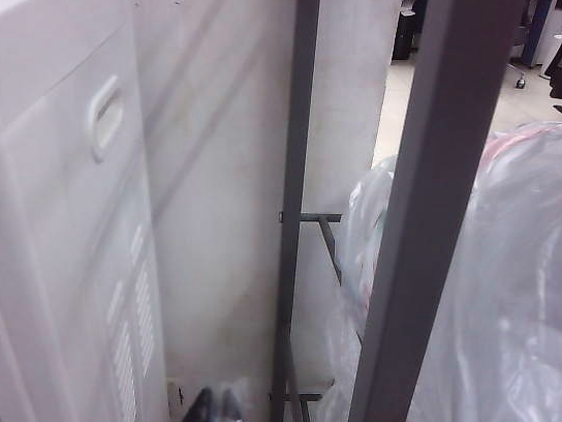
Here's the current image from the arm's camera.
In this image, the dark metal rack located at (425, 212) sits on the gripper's right.
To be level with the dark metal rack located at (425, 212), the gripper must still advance 7.2 cm.
